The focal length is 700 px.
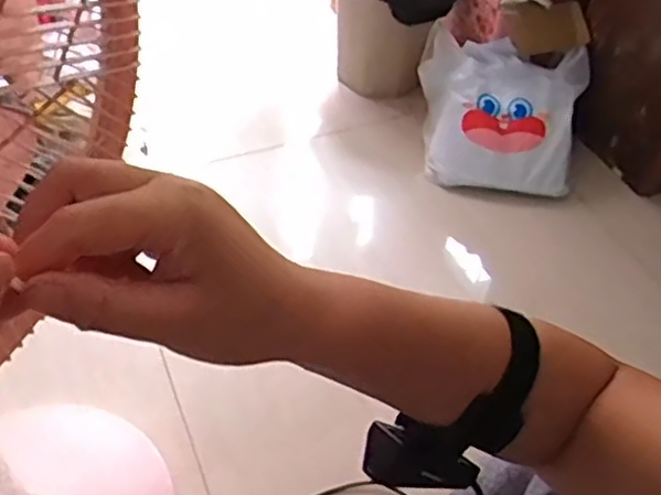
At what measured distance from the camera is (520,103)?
1.39 m

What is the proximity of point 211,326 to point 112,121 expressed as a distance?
0.18 metres

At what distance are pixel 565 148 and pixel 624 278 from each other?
307mm

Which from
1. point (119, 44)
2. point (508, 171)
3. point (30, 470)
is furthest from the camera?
point (508, 171)

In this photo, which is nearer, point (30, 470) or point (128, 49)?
point (128, 49)

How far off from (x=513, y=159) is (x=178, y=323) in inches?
47.51

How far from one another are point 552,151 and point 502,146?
0.10 m

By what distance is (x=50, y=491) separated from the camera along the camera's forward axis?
33.03 inches

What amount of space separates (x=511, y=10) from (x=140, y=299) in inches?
51.74

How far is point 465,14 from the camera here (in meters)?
1.54

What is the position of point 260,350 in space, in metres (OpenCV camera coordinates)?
(-0.029, 0.042, 0.291)

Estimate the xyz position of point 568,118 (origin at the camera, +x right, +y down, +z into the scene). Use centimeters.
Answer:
(49.5, -26.8, 145.0)

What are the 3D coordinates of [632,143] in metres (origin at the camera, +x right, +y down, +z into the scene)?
(0.615, -0.211, 1.423)

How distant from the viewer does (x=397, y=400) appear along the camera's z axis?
0.38 m

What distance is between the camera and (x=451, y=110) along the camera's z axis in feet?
4.50

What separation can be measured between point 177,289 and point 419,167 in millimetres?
1237

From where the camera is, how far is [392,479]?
40.7 centimetres

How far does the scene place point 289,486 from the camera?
93.3 cm

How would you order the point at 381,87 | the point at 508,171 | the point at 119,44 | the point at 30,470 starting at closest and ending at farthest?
the point at 119,44
the point at 30,470
the point at 508,171
the point at 381,87

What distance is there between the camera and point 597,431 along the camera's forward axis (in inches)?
15.34

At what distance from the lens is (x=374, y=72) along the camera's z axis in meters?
1.54

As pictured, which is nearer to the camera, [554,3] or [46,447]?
[46,447]

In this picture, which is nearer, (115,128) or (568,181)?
(115,128)
